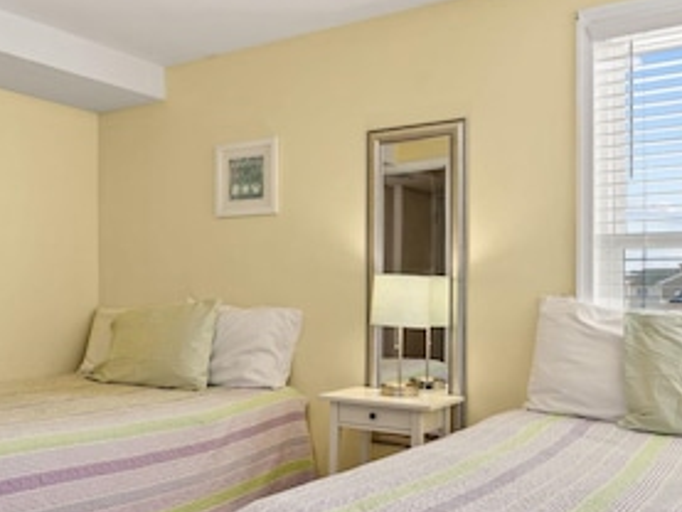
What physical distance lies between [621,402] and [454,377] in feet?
2.48

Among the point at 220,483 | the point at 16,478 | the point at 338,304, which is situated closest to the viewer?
the point at 16,478

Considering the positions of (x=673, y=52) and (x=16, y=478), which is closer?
(x=16, y=478)

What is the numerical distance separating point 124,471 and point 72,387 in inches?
39.5

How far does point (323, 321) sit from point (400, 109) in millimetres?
988

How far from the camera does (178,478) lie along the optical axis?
109 inches

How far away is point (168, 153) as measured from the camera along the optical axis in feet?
13.6

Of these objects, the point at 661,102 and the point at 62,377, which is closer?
the point at 661,102

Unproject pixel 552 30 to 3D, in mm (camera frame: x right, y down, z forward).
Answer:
(774, -847, 3222)

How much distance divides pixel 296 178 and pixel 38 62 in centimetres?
128

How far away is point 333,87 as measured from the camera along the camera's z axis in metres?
3.69

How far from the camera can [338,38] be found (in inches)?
145

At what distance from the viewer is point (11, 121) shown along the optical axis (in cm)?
382

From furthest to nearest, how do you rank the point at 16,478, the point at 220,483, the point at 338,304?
the point at 338,304
the point at 220,483
the point at 16,478

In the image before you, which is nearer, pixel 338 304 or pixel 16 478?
pixel 16 478

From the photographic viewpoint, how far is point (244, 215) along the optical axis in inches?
153

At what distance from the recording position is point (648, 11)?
306 centimetres

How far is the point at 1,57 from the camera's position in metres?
3.29

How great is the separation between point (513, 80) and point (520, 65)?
60 mm

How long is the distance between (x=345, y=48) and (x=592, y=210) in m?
1.29

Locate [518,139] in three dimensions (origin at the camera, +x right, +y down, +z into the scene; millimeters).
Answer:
(665, -451, 3281)

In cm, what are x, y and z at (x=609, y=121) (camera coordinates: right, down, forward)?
(96, -49, 317)

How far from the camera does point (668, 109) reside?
3.10 metres
